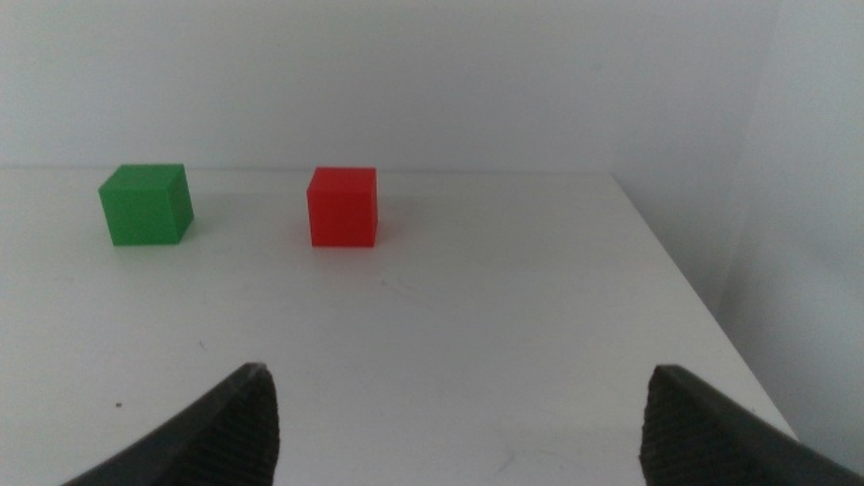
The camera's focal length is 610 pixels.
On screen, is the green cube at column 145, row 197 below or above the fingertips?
Above.

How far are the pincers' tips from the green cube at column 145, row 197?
Approx. 43.7cm.

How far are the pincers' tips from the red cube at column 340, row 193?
Approx. 37.0cm.

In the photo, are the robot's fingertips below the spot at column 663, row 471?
No.

